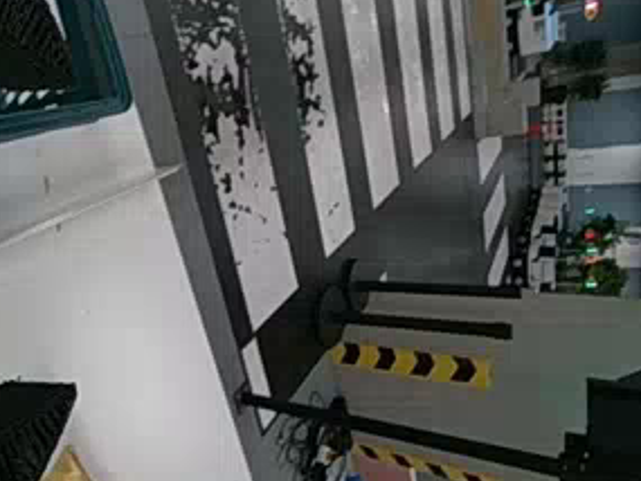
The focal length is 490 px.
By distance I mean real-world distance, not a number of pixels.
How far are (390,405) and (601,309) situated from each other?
1179mm

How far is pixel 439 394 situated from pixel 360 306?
711mm

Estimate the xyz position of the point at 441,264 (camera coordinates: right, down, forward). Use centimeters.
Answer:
(112.3, 22.1, 476.7)

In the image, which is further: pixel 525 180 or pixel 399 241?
pixel 525 180

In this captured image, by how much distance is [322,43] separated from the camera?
2.573 m

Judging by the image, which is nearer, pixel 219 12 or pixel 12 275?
pixel 12 275

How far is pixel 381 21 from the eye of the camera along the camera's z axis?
332.3 centimetres

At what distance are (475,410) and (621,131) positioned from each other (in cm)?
1311.4

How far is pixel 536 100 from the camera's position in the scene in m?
7.313

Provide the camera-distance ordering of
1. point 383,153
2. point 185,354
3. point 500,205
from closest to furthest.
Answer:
point 185,354, point 383,153, point 500,205

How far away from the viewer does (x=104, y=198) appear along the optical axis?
1.476ft

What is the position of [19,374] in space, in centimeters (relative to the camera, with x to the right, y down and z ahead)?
(-26.8, 12.0, 40.4)

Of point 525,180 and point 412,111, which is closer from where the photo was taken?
point 412,111

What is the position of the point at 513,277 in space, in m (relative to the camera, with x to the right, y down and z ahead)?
(3.297, 0.638, 8.869)

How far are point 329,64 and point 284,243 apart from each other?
1.063 m

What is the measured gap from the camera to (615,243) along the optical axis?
31.737 ft

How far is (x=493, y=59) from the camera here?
253.45 inches

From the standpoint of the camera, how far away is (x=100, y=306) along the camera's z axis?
0.480 meters

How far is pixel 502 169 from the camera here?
8096 mm

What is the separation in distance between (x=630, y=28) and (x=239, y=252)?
13442mm

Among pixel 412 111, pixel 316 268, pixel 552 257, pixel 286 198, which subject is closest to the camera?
pixel 286 198

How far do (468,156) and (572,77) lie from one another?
28.361 ft

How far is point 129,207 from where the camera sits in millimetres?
514
